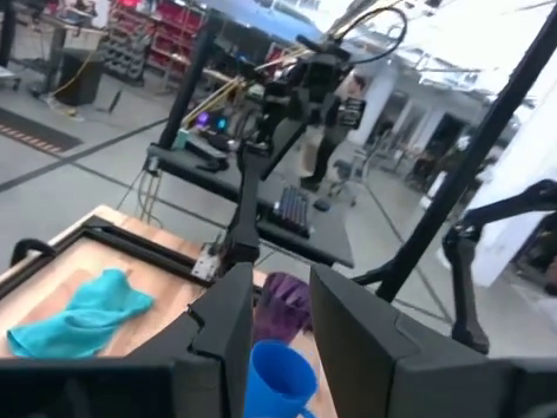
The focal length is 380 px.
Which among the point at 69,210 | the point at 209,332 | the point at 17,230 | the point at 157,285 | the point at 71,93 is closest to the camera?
the point at 209,332

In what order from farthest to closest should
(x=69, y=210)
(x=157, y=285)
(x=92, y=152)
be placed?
1. (x=92, y=152)
2. (x=69, y=210)
3. (x=157, y=285)

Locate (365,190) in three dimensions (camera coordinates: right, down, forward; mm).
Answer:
(1208, -257, 5514)

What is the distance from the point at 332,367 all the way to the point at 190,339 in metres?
0.039

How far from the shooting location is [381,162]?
550.2 centimetres

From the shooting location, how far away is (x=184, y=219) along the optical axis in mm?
3175

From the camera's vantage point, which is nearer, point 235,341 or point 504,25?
point 235,341

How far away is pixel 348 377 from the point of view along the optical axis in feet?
0.253

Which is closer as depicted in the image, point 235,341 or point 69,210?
point 235,341

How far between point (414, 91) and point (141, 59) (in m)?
3.829

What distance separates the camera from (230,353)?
6.3 centimetres

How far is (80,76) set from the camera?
484.2 centimetres

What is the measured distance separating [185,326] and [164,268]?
0.958m

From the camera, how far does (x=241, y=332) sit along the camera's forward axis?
7.6cm

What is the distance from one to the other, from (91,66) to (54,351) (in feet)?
17.411

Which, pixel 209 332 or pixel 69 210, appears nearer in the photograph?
pixel 209 332

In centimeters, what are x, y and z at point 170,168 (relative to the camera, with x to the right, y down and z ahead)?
(-38.5, -14.4, 133.1)

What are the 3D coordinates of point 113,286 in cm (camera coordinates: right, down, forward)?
(-35.1, 16.4, 78.4)

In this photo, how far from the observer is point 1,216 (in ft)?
8.208

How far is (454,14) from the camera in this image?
16.484 ft

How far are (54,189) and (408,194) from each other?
14.662ft

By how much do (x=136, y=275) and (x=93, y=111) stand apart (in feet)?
16.566

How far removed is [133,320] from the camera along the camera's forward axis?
2.506 feet
